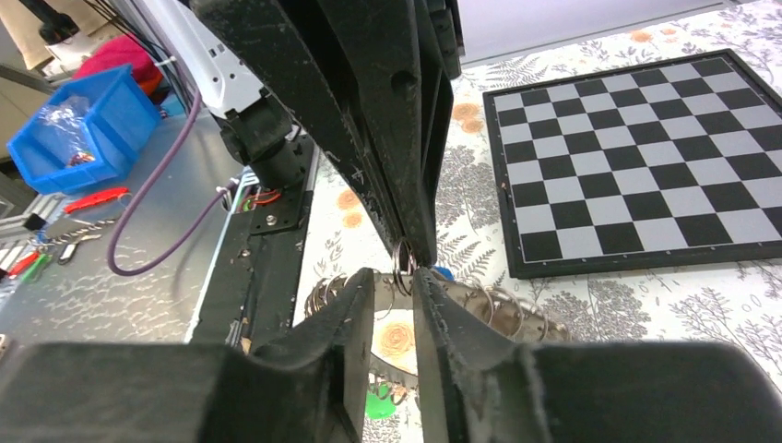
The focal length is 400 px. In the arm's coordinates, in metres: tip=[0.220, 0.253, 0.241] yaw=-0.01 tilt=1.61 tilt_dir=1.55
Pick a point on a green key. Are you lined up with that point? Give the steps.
Green key: at (378, 404)
Spot straight below the gripper: (462, 435)
Error right in the picture ≈ -0.071 m
Error up in the picture ≈ 0.031 m
Picture right, in the arm's axes = (cos(yaw), sin(yaw)) = (cos(-0.01), sin(-0.01)) = (1.000, -0.010)
Picture up, in the arm's axes = (-sin(yaw), cos(yaw)) = (0.010, 1.000)
Move = error right × picture right + error up × picture up = -0.071 × (1.000, -0.010) + 0.031 × (0.010, 1.000) = (-0.071, 0.032) m
New position = tip + move = (0.220, 0.253) + (-0.071, 0.032) = (0.149, 0.285) m
Length of the move = √((-0.071)² + 0.032²) = 0.078 m
Lined up (within 0.02 m)? 0.078 ≥ 0.02, so no
